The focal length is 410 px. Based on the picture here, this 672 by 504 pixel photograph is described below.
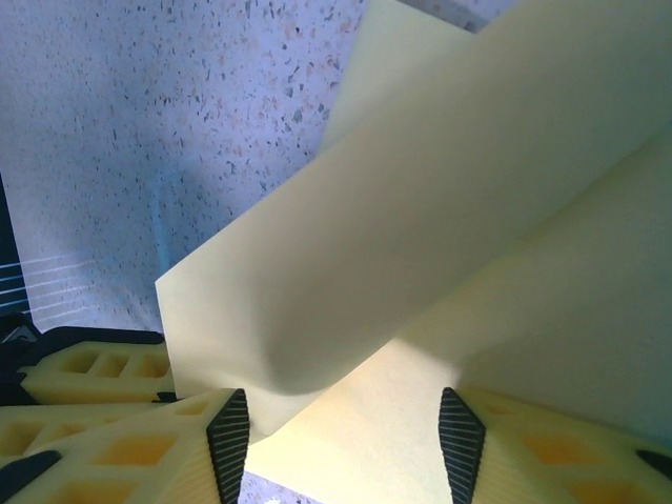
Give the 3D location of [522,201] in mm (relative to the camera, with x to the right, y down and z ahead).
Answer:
(34, -9, 74)

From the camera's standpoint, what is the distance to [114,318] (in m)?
0.273

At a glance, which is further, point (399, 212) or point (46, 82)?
point (46, 82)

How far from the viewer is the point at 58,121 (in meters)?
0.273

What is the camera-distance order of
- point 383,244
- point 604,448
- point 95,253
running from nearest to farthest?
point 604,448 → point 383,244 → point 95,253

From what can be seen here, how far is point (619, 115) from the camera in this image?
0.061m

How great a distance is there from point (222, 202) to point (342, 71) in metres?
0.069

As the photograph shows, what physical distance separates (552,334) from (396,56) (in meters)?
0.063

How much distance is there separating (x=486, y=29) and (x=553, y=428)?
2.72 inches

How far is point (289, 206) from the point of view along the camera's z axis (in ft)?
0.269

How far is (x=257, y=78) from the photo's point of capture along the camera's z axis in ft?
0.393

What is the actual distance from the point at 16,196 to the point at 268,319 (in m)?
0.495

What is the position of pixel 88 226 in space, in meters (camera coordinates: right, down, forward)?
(-0.165, -0.017, 0.274)

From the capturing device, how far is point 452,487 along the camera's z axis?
0.084 metres

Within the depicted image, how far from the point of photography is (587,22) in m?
0.061

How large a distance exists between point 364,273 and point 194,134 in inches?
3.99

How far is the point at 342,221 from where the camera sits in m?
0.081

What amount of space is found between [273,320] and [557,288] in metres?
0.056

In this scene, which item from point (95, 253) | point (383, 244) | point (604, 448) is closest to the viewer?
point (604, 448)

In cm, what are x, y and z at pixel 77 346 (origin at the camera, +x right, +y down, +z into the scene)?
(-8.4, 3.1, 13.2)

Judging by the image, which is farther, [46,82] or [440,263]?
[46,82]

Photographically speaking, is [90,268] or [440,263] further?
[90,268]

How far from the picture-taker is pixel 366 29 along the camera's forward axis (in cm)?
9.0
